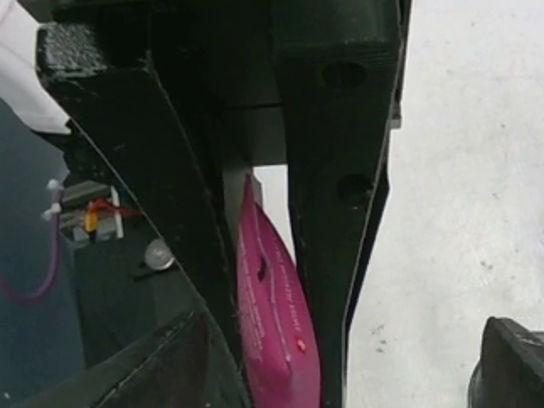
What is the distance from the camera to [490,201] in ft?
1.760

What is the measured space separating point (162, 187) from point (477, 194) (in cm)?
44.5

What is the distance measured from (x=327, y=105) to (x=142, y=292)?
1.672 ft

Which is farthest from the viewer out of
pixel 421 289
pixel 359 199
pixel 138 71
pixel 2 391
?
pixel 2 391

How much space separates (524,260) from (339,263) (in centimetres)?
40.4

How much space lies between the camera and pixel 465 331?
50.1 centimetres

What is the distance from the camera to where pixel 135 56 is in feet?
0.378

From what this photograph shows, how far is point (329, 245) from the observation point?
149mm

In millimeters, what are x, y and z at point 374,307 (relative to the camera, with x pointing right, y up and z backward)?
(84, -85, -533)

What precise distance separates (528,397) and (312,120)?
63 millimetres

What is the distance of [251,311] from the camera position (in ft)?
0.492

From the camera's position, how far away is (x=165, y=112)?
12.5cm

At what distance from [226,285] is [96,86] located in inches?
2.31

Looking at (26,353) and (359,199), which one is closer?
(359,199)

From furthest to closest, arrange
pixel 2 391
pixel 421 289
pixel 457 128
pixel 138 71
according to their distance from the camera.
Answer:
1. pixel 2 391
2. pixel 457 128
3. pixel 421 289
4. pixel 138 71

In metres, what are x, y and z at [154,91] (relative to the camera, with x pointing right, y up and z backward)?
(-0.020, 0.019, -0.120)

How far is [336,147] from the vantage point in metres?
0.132

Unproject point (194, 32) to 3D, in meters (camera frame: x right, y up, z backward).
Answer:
(-0.014, 0.031, -0.126)

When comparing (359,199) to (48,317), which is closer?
(359,199)

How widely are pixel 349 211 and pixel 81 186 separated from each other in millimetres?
544

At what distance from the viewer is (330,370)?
0.168 m

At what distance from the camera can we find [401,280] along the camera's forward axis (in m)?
0.534

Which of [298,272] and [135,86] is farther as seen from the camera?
[298,272]
